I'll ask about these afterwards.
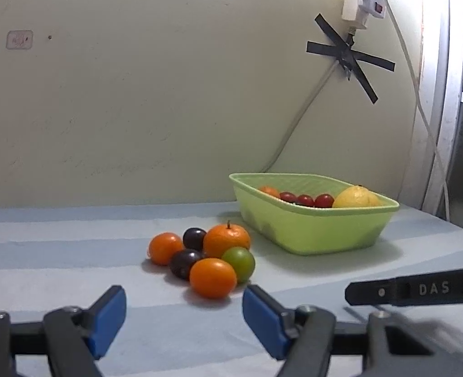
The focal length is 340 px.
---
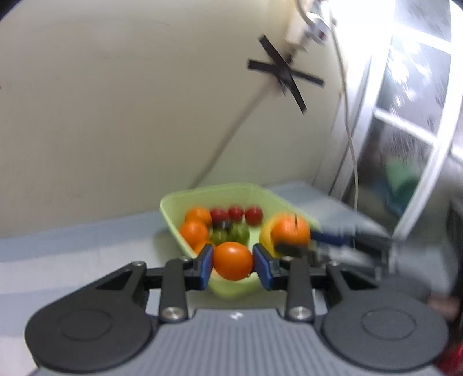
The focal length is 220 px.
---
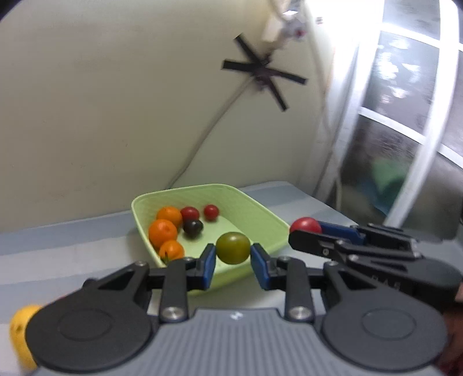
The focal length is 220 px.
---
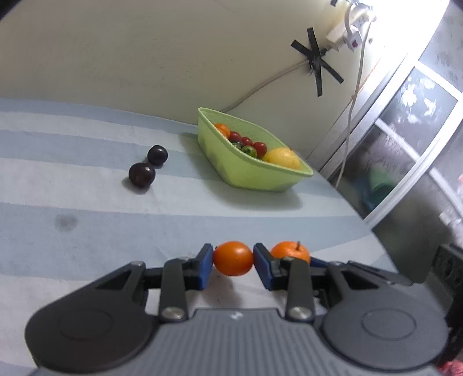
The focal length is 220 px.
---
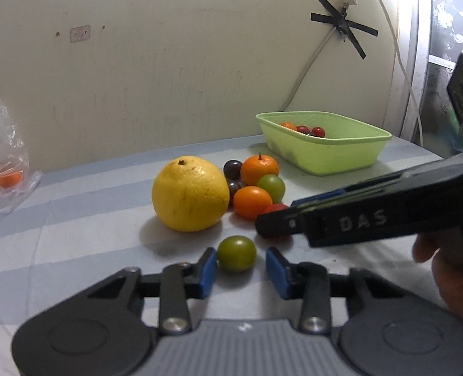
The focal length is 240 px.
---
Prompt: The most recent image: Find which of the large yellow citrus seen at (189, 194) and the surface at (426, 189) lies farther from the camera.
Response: the large yellow citrus seen at (189, 194)

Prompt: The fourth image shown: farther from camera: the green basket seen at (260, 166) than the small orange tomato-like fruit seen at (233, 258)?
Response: yes

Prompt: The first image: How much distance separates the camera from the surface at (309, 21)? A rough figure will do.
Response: about 48 centimetres

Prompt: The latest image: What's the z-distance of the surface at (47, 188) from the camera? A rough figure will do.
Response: about 27 centimetres

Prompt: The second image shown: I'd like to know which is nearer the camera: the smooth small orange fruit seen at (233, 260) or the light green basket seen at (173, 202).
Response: the smooth small orange fruit

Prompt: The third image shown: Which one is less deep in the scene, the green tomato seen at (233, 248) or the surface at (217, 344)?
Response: the surface at (217, 344)

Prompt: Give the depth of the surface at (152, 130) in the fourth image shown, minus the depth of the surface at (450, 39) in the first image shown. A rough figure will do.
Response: -29 centimetres

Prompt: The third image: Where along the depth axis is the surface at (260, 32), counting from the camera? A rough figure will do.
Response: about 30 centimetres

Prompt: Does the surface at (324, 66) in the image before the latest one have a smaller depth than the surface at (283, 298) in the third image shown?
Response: no

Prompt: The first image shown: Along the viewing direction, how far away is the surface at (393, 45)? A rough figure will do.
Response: about 58 centimetres

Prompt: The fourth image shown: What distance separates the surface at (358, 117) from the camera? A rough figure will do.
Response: about 58 centimetres

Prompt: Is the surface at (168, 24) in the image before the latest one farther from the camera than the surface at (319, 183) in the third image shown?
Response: no

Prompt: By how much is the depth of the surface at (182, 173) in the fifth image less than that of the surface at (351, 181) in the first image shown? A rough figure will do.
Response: 45 centimetres

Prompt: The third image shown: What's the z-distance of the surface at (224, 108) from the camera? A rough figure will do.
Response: about 35 centimetres

